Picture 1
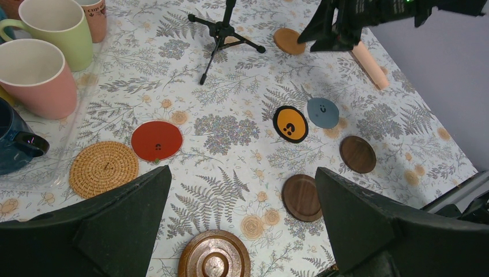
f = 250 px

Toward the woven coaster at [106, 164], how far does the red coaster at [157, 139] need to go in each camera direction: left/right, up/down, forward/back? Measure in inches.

2.6 inches left, 1.6 inches down and 1.8 inches back

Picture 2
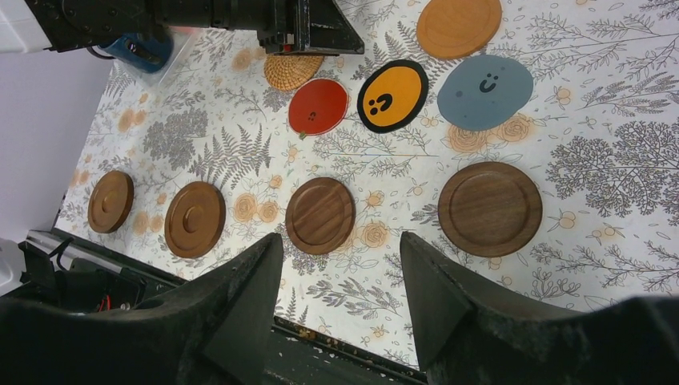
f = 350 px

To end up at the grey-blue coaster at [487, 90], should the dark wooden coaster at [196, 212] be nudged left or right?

right

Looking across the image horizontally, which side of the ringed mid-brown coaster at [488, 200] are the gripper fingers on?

left

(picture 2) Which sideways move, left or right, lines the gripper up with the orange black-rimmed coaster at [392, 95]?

right

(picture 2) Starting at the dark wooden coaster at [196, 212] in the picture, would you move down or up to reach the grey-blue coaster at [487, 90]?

up

